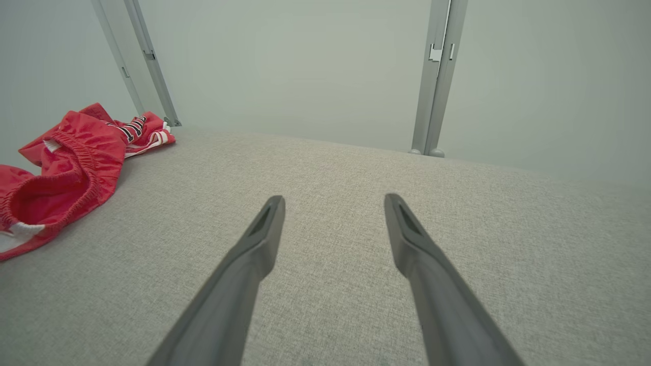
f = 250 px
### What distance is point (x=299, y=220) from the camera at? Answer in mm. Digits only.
255

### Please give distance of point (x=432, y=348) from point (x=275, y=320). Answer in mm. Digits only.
141

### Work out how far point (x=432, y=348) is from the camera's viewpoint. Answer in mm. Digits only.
62

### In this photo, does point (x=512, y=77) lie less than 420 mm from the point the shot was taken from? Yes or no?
no

